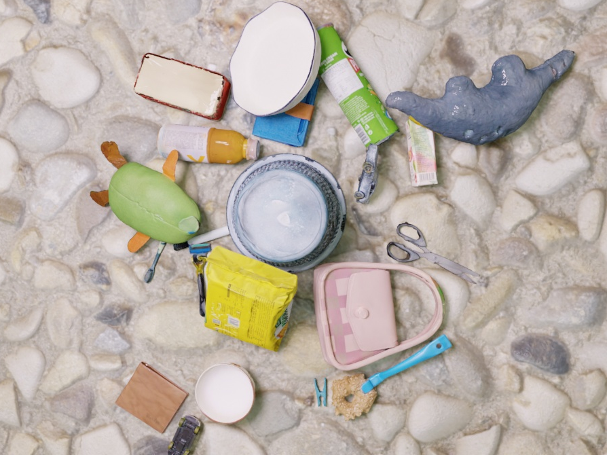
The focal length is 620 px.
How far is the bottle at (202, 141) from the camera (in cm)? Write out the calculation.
Edge pixels: (157, 141), (259, 149)
True size ~ 19.2 cm
Size in pixels = sqrt((259 - 157)**2 + (149 - 141)**2) = 102 px
Depth = focal length * true size / size in pixels = 620 * 19.2 / 102 = 116.7 cm
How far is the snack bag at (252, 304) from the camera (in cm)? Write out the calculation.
Edge pixels: (196, 272), (291, 307)
True size ~ 17.9 cm
Size in pixels = sqrt((291 - 196)**2 + (307 - 272)**2) = 101 px
Depth = focal length * true size / size in pixels = 620 * 17.9 / 101 = 109.9 cm
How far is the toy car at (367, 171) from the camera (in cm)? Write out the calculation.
Edge pixels: (377, 144), (361, 203)
True size ~ 10.8 cm
Size in pixels = sqrt((377 - 361)**2 + (203 - 144)**2) = 61 px
Depth = focal length * true size / size in pixels = 620 * 10.8 / 61 = 109.8 cm
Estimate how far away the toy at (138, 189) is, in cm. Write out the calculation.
Edge pixels: (90, 196), (190, 196)
True size ~ 18.8 cm
Size in pixels = 190 - 90 = 100 px
Depth = focal length * true size / size in pixels = 620 * 18.8 / 100 = 116.6 cm
